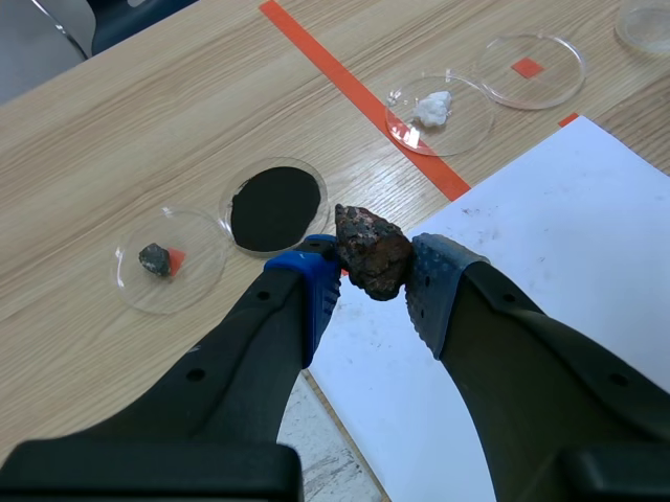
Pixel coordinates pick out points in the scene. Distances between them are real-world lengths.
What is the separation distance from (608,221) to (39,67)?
1.17 meters

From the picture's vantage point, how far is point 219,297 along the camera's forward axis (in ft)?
1.02

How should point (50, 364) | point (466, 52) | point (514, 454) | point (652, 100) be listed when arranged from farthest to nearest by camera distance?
point (466, 52) → point (652, 100) → point (50, 364) → point (514, 454)

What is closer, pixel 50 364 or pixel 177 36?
pixel 50 364

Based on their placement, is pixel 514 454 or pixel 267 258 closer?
pixel 514 454

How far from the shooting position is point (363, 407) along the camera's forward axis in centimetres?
26.3

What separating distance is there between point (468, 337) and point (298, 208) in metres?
0.24

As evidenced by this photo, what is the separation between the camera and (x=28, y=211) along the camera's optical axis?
0.37 m

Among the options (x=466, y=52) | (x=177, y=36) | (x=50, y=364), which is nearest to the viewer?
(x=50, y=364)

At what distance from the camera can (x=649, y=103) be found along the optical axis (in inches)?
13.19

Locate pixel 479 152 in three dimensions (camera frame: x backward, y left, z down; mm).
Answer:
(-336, -116, -87)

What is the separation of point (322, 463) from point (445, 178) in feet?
0.74

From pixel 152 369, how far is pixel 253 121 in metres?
0.23

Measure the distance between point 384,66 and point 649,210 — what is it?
254 millimetres

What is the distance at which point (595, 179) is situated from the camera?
0.31 metres

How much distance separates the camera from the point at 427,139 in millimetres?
348

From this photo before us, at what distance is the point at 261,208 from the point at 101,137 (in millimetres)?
199

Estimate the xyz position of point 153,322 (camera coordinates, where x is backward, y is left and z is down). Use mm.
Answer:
(-309, 140, 48)

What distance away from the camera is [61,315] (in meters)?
0.32

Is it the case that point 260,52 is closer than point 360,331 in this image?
No

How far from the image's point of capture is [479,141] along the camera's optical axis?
34.0cm

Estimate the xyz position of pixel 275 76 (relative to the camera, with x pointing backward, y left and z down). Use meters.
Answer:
(-0.405, 0.062, -0.180)

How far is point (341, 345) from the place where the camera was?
282 millimetres
